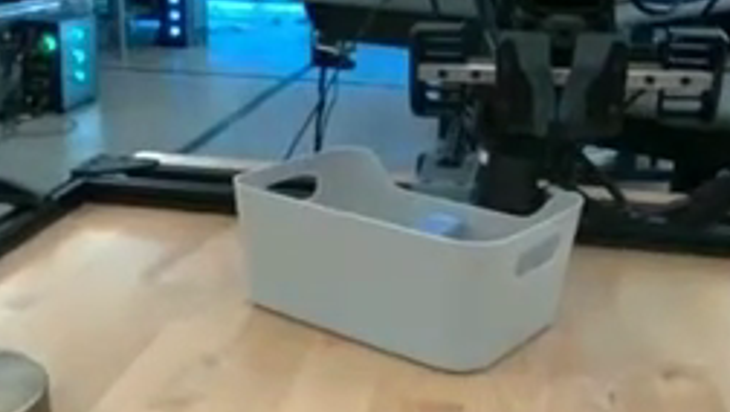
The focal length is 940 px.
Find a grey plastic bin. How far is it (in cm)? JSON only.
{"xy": [409, 253], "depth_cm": 52.6}
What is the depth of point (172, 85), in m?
5.026
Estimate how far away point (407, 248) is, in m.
0.526
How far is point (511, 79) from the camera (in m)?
0.541
